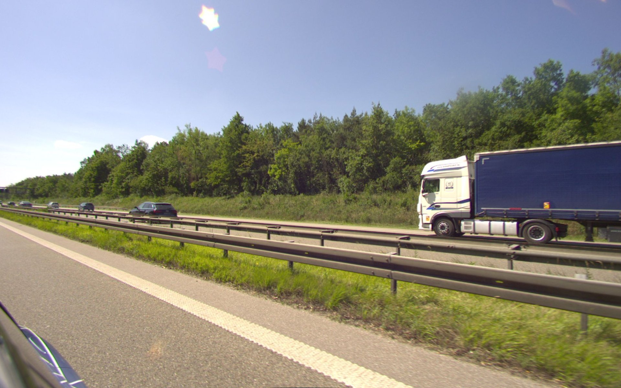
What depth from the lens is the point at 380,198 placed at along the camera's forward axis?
31299 millimetres

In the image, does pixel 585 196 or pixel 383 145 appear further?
pixel 383 145

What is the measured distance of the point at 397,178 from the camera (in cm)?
3346

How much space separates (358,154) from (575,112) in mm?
18930

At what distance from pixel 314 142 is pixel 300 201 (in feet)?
36.1

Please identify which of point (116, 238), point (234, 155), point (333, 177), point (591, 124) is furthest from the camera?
point (234, 155)

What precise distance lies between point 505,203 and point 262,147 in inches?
1676

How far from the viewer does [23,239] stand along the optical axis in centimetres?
1222

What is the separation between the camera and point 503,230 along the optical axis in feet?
49.1

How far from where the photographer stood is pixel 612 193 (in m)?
12.0

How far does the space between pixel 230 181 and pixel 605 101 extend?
4918cm

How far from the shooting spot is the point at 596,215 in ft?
40.3

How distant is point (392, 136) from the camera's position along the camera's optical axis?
3767 cm

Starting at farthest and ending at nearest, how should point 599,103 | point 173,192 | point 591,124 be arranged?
point 173,192, point 599,103, point 591,124

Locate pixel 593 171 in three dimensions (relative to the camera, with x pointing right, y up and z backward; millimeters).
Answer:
(11045, 813, -12410)

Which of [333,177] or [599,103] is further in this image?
[333,177]

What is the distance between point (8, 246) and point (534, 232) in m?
19.4

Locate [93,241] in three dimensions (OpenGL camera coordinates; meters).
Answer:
(-6.81, -1.53, -10.39)

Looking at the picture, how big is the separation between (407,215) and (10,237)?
25082 millimetres

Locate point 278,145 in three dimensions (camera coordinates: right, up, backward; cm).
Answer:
(-468, 795, -5555)

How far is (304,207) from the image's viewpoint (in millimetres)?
36659

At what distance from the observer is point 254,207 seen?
137ft

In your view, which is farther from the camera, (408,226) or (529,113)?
(529,113)
